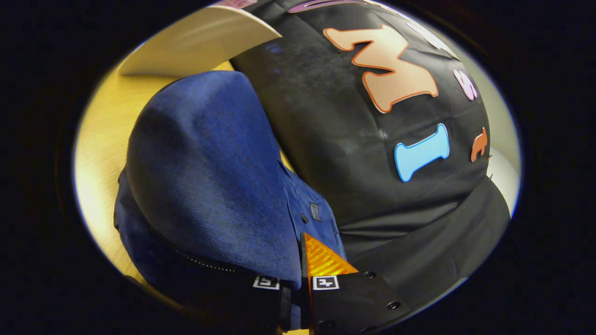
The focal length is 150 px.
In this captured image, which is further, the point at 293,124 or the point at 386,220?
the point at 386,220

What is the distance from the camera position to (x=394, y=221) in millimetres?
554

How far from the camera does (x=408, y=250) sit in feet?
1.787

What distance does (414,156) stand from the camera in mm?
419

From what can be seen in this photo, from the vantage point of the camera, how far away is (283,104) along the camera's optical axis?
40.1cm

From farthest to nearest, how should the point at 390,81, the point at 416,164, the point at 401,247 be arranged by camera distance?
the point at 401,247 → the point at 416,164 → the point at 390,81

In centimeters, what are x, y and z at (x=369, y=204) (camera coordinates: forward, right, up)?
(52.2, 27.0, -14.1)

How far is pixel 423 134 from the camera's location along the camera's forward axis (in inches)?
14.95

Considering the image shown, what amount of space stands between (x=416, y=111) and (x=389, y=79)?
0.158 meters

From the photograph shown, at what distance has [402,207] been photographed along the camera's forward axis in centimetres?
51.8

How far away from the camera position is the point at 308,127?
1.391 feet

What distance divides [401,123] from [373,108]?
11.3 centimetres

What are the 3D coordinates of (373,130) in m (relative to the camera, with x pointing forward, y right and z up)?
(0.405, 0.228, 0.143)

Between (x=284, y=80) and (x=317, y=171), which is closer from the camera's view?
(x=284, y=80)

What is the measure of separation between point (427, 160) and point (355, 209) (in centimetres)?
37.0

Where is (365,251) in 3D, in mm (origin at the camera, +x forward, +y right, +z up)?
(671, 372, -511)

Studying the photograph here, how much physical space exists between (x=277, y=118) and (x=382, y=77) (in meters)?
0.365

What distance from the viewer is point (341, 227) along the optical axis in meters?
0.591

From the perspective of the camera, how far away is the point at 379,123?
15.40 inches

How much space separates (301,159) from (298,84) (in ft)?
0.866

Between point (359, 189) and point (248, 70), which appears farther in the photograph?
point (359, 189)

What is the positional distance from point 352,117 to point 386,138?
0.445ft

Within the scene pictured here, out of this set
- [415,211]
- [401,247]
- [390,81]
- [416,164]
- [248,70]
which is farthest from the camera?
[401,247]
